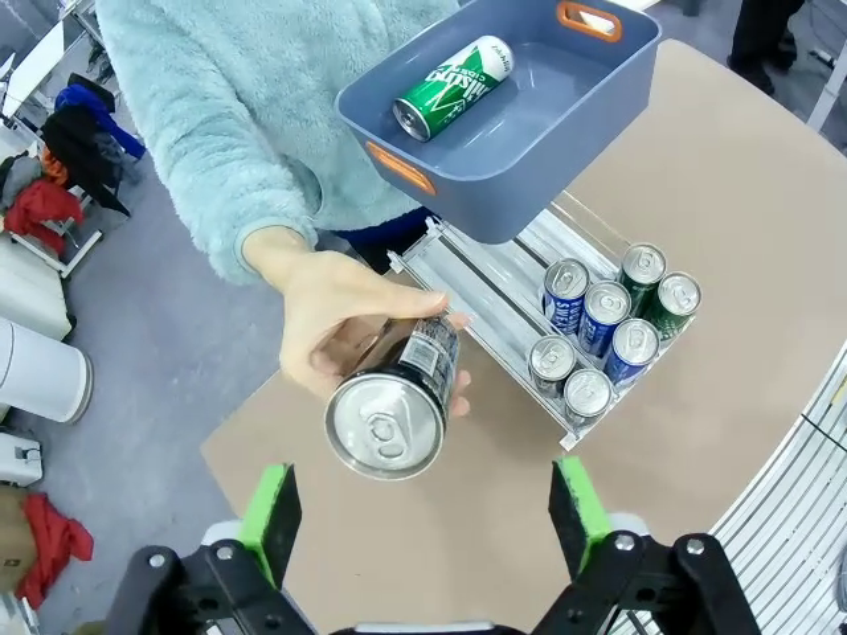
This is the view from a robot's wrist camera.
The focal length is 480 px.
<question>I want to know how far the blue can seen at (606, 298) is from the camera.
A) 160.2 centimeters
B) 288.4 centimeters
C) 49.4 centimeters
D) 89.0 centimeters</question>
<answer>C) 49.4 centimeters</answer>
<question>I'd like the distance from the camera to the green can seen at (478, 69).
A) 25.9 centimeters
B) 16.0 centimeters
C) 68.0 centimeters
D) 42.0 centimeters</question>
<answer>D) 42.0 centimeters</answer>
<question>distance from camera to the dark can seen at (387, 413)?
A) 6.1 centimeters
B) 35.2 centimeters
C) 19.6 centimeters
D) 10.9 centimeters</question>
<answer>C) 19.6 centimeters</answer>
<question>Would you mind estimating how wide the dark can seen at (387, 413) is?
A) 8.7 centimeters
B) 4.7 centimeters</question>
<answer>B) 4.7 centimeters</answer>
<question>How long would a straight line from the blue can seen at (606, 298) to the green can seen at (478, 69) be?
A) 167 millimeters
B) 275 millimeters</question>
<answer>B) 275 millimeters</answer>
